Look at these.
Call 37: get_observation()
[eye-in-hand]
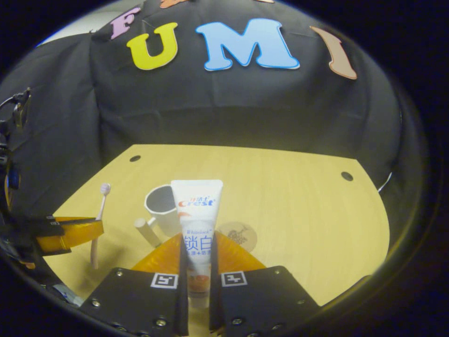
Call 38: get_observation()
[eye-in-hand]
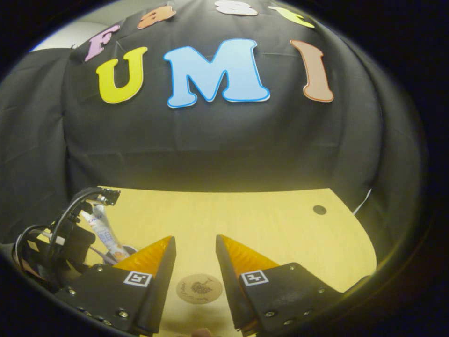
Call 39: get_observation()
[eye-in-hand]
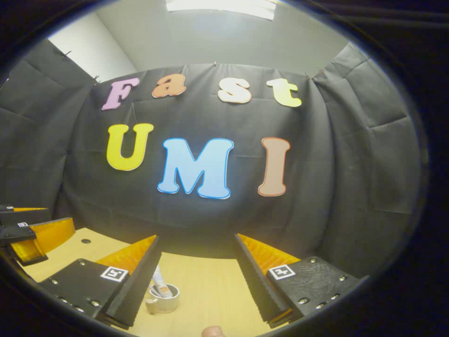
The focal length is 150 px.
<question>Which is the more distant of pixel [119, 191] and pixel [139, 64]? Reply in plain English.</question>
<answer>Pixel [139, 64].</answer>
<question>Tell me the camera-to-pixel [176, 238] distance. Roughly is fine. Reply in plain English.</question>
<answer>The depth is 24 in.</answer>
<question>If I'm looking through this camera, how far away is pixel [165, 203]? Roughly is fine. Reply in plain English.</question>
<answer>The camera is 25 in from pixel [165, 203].</answer>
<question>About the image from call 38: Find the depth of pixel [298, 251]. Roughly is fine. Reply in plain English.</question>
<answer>Maybe 11 in.</answer>
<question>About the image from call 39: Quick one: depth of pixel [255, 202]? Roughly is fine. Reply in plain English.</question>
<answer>Looks like 25 in.</answer>
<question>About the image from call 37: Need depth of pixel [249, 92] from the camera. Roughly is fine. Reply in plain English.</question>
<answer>19 in.</answer>
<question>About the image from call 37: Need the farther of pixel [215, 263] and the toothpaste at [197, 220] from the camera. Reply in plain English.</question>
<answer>The toothpaste at [197, 220] lies farther out.</answer>
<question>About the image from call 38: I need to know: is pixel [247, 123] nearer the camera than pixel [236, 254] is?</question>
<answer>Nope.</answer>
